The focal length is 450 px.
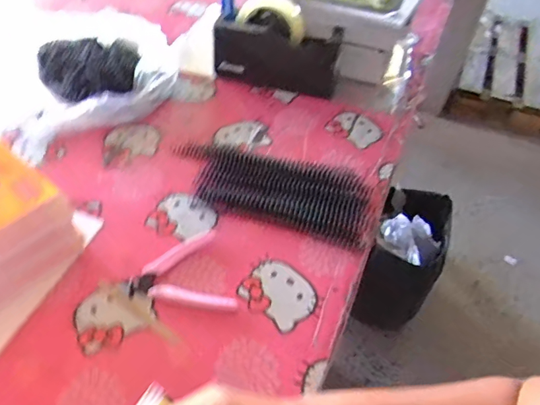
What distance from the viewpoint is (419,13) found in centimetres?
100.2

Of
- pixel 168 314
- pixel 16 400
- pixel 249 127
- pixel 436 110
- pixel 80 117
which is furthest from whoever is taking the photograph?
pixel 436 110

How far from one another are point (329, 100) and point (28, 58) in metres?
0.498

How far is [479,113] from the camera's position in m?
2.148

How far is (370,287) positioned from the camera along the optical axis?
1258mm

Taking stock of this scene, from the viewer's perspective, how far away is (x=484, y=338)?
1.529 meters

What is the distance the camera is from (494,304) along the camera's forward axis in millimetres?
1513

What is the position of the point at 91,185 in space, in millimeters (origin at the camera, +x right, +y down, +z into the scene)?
(-230, -23, 569)

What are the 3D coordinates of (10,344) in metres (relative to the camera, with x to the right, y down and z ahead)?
(-0.251, 0.138, 0.418)

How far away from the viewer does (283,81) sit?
0.764 metres

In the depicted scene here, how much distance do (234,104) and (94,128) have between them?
22.2cm

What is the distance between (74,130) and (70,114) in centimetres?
2.6

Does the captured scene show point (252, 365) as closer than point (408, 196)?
Yes

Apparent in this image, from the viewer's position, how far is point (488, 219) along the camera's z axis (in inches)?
63.64

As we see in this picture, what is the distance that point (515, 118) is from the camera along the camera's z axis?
85.45 inches

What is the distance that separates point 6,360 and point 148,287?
148 mm

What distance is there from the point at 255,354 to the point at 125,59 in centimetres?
50.1

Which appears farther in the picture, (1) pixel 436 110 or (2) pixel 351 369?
(1) pixel 436 110

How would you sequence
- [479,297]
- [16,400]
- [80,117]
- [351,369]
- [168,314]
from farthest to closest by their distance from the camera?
[479,297], [351,369], [80,117], [168,314], [16,400]

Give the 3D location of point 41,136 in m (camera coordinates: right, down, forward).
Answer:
(-0.321, -0.092, 0.616)

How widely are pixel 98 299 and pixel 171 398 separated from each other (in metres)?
0.131

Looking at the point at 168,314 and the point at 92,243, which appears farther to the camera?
the point at 92,243

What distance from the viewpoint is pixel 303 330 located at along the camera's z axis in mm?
466
